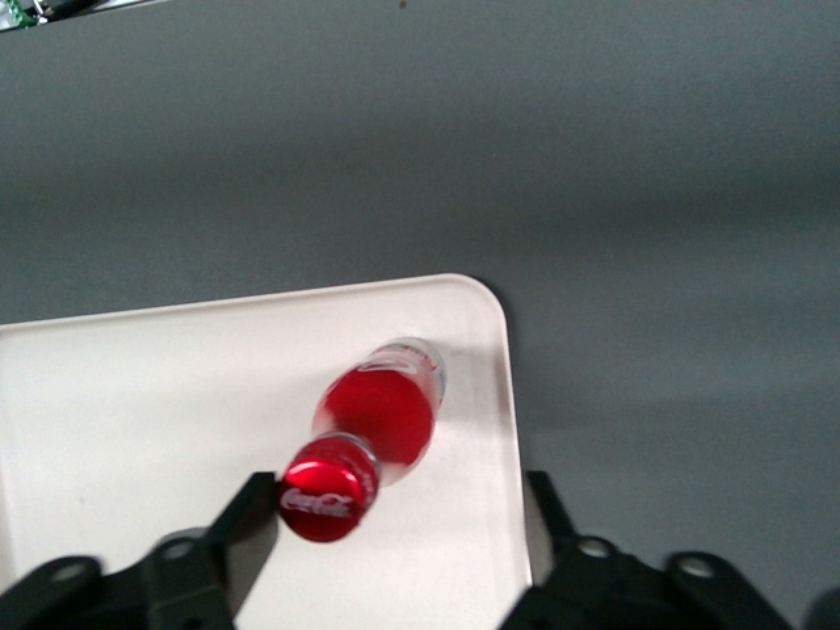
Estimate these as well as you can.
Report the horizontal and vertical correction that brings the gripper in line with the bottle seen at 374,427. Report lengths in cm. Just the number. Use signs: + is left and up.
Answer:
[1.0, 0.7]
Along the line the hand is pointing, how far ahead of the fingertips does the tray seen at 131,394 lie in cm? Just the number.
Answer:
19.1
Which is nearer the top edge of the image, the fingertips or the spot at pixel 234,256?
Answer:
the spot at pixel 234,256
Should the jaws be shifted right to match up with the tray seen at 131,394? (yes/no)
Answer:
no
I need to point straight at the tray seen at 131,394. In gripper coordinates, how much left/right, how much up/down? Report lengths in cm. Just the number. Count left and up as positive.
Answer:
[19.5, -2.6]
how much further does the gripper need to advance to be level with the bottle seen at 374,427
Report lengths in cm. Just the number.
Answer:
3.7
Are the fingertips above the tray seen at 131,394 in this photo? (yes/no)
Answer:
no
